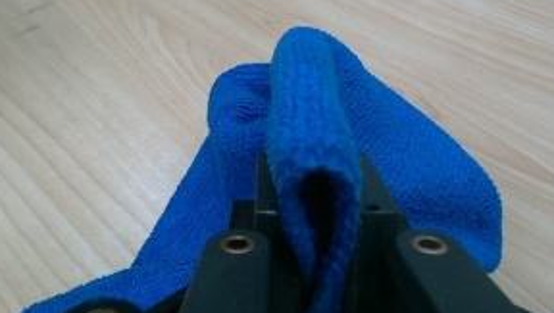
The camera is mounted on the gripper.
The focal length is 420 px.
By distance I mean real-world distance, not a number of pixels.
**Can you measure the spot at pixel (185,148) to the spot at pixel (99,237)?**
~2.4 in.

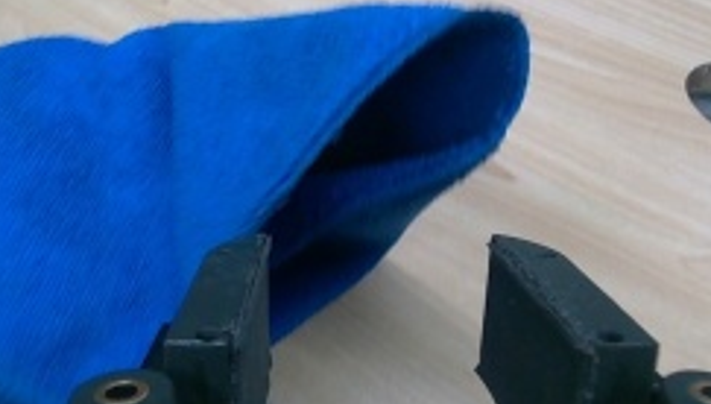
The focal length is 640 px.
**Can you measure the spot at pixel (519,323) to the cloth near (68,203)?**
~5.4 in.

